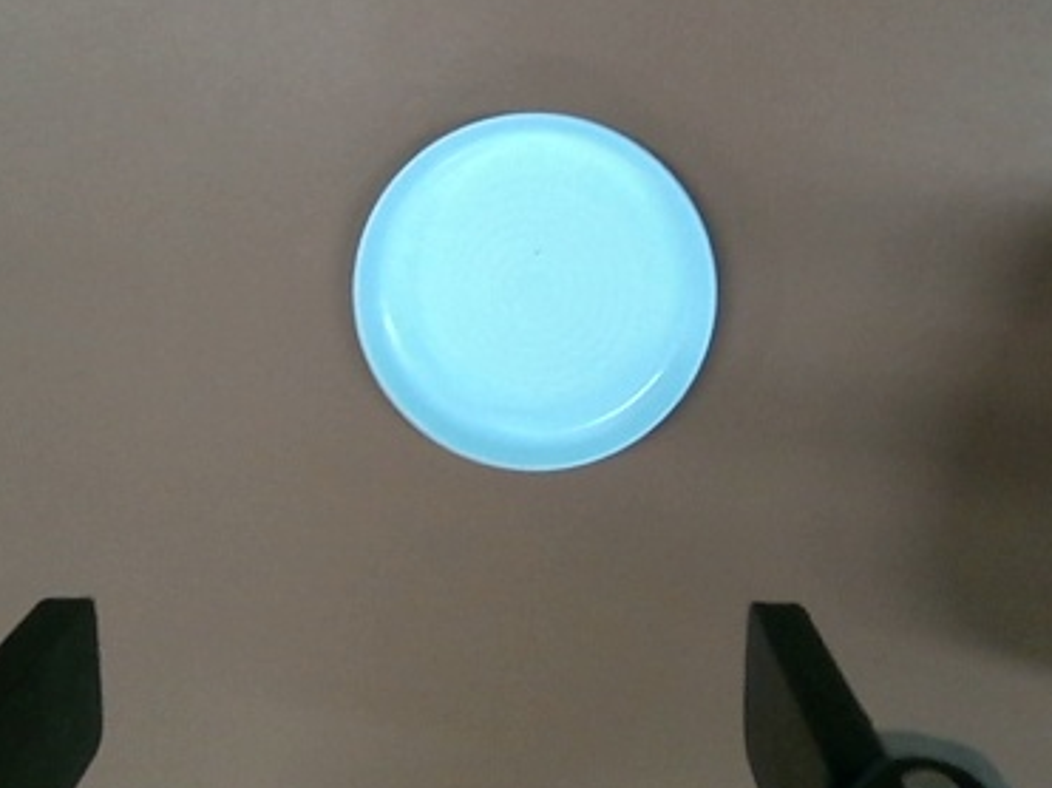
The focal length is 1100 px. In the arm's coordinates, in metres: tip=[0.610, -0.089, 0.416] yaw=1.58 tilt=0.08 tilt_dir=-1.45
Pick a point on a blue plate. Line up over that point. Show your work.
Blue plate: pixel (534, 290)
Spot straight below the gripper: (535, 290)
Gap right in the picture ≈ 0.000 m
Gap up in the picture ≈ 0.000 m
Picture right, in the arm's axes = (cos(yaw), sin(yaw)) = (cos(1.58), sin(1.58)) = (-0.009, 1.000)
Picture up, in the arm's axes = (-sin(yaw), cos(yaw)) = (-1.000, -0.009)
Move = gap right * picture right + gap up * picture up = 0.000 * (-0.009, 1.000) + 0.000 * (-1.000, -0.009) = (0.000, 0.000) m
New position = tip + move = (0.610, -0.089) + (0.000, 0.000) = (0.610, -0.089) m
Distance to move = sqrt(0.000^2 + 0.000^2) = 0.000 m
Already lined up (within 0.02 m)? 0.000 < 0.02, so yes
